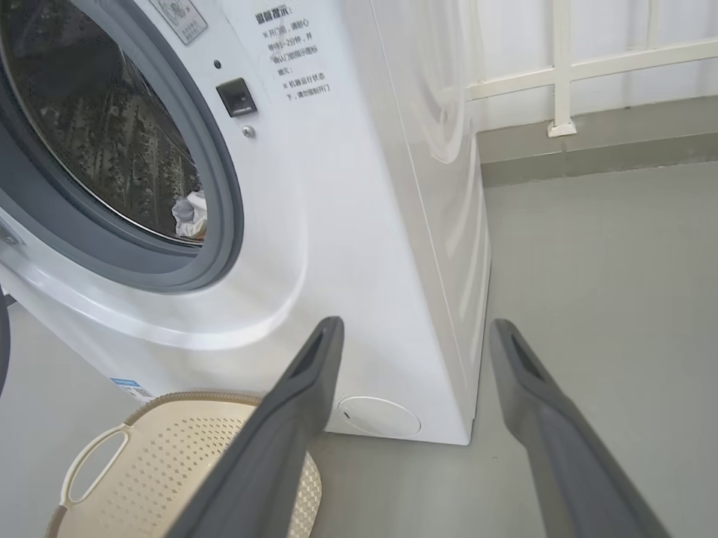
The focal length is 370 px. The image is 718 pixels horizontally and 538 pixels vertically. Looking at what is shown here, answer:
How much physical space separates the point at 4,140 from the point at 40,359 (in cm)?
84.0

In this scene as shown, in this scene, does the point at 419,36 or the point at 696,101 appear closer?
the point at 419,36

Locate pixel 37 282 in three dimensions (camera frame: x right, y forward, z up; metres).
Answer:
(-0.386, 0.477, -0.017)

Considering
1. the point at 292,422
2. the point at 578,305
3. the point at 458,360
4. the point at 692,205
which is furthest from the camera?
the point at 692,205

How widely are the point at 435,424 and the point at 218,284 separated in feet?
0.933

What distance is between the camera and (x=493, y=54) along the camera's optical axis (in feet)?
2.629

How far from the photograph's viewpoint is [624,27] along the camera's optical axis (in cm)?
71.6

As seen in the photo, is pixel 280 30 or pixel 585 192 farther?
pixel 585 192

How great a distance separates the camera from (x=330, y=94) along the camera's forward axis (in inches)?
8.18

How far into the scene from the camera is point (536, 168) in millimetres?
850

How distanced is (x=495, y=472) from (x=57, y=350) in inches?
43.30

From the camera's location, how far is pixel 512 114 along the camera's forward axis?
0.884m

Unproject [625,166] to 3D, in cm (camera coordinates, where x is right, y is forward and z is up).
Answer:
(63.9, 80.1, 24.8)

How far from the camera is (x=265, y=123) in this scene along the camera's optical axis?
0.829 ft

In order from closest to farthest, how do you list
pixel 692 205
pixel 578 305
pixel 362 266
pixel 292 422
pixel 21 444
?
pixel 292 422 < pixel 362 266 < pixel 578 305 < pixel 692 205 < pixel 21 444

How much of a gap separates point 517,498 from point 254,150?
43.6 cm

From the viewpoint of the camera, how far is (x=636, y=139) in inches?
30.27

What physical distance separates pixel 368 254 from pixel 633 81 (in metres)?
0.965

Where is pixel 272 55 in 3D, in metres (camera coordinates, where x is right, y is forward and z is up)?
(-0.047, 0.205, 0.117)

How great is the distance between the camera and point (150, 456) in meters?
0.531

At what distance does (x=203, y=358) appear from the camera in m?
0.472

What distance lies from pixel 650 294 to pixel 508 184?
0.452 metres

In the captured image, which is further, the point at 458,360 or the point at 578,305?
the point at 578,305
